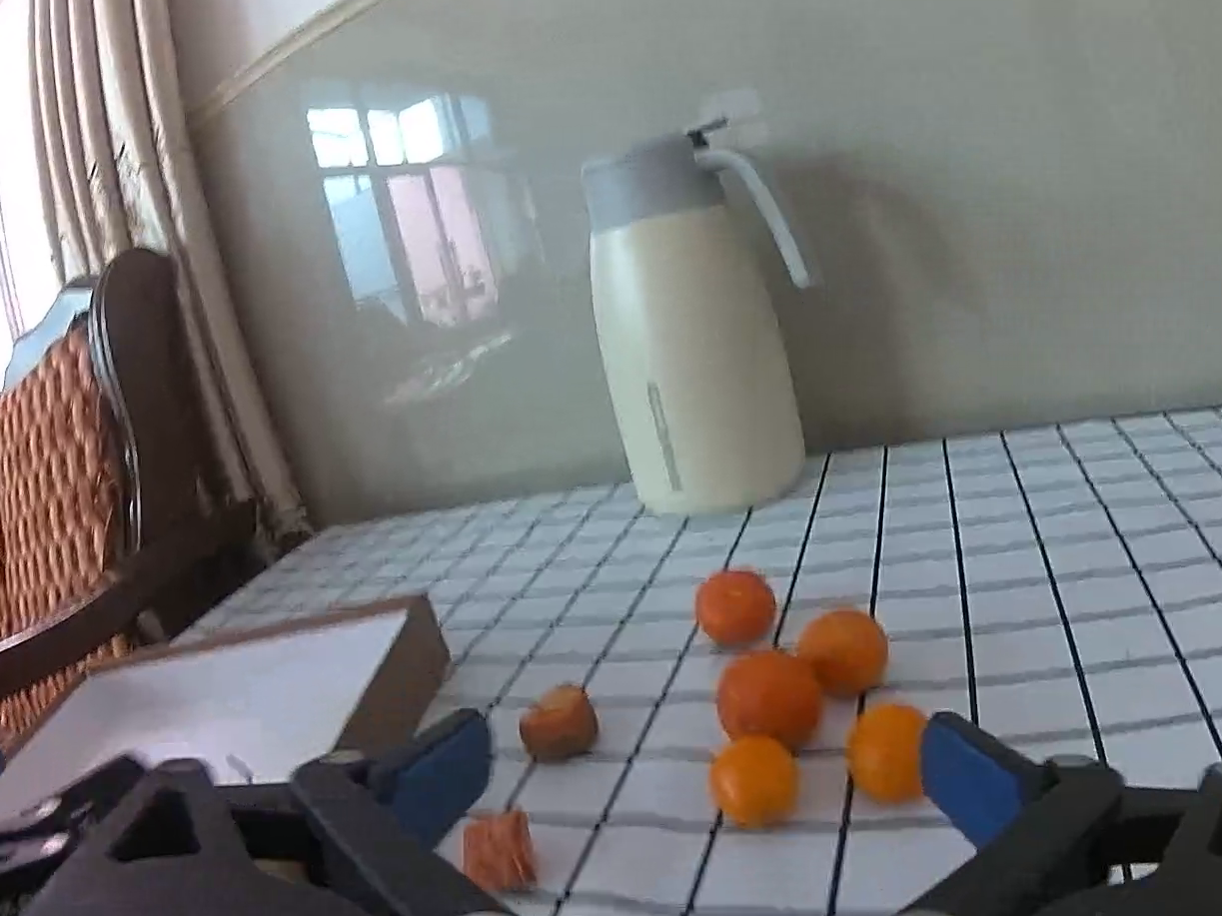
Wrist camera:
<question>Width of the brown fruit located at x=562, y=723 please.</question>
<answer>approximately 35 millimetres</answer>
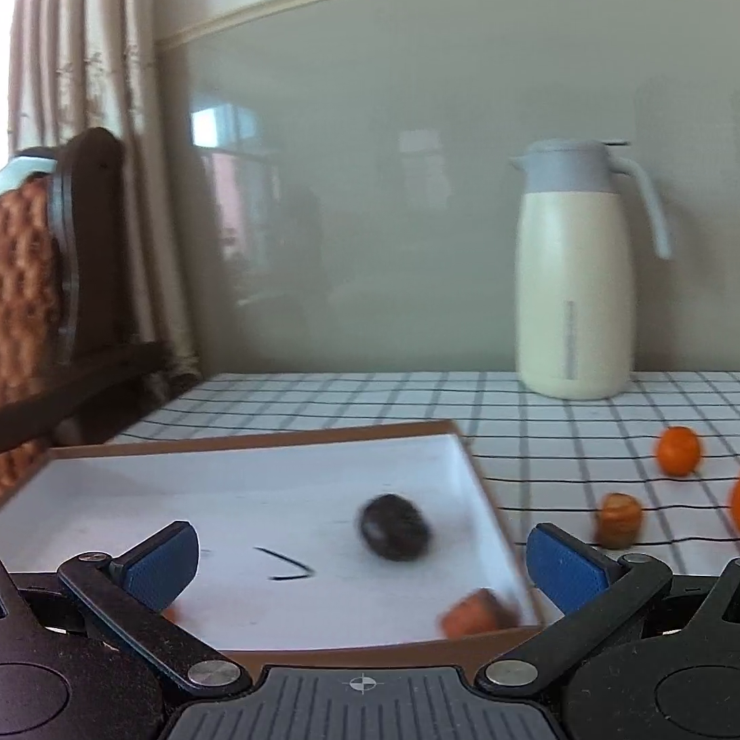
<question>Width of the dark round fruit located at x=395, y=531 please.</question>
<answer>approximately 35 millimetres</answer>
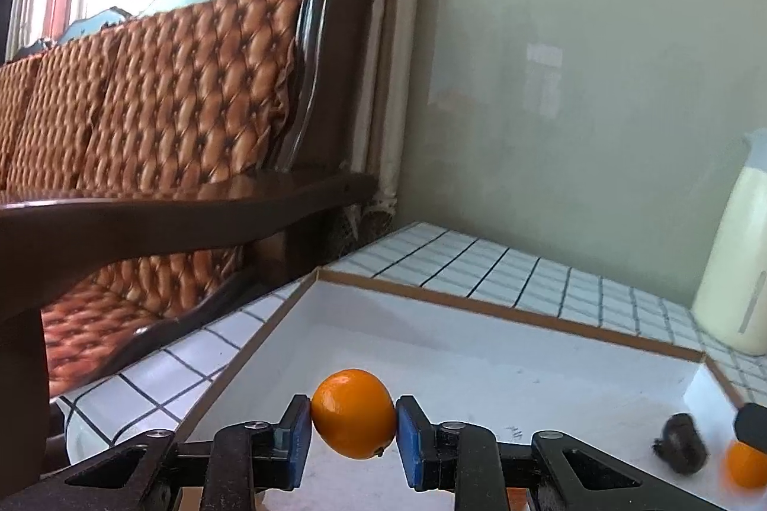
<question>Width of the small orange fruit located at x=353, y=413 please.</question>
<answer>approximately 26 millimetres</answer>
